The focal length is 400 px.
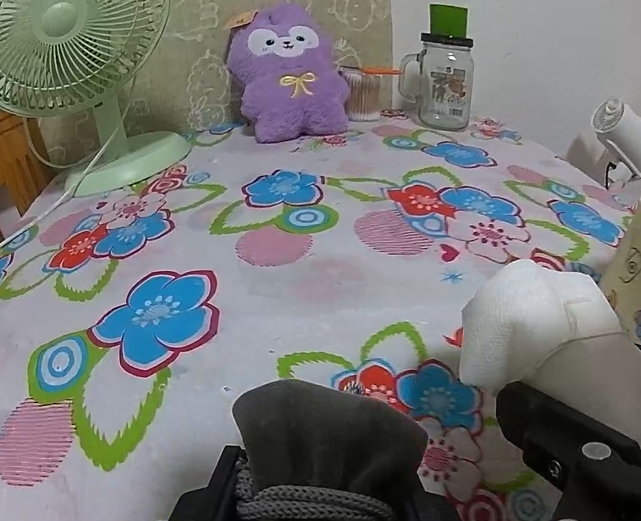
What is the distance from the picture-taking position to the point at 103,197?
1.304 feet

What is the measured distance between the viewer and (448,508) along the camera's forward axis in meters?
0.08

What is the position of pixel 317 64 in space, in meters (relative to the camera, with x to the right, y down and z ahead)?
(-0.003, -0.254, 0.470)

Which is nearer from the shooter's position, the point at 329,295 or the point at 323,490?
the point at 323,490

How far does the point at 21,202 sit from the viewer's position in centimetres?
49.9

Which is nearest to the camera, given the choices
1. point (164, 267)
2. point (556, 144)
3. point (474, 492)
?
point (474, 492)

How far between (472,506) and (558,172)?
0.43 m

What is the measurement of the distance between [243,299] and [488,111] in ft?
2.14

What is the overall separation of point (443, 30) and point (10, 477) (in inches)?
24.34

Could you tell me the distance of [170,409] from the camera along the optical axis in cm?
16.8

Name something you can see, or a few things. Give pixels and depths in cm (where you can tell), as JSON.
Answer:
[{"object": "dark grey drawstring pouch", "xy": [328, 453], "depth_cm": 8.6}, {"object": "green fan", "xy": [74, 49], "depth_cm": 29.1}, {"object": "glass jar", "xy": [446, 82]}, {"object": "purple plush toy", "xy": [292, 79], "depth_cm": 46.0}, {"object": "table", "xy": [243, 303], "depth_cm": 22.8}]

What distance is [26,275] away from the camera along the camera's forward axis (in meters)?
0.28

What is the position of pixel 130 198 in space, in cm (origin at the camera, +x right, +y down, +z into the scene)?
(-19.3, -7.2, 38.1)

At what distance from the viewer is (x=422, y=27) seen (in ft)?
1.88

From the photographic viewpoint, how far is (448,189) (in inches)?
13.87

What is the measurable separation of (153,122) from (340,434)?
0.59 meters

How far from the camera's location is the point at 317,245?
0.908 feet

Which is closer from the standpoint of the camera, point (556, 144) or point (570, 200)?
point (570, 200)
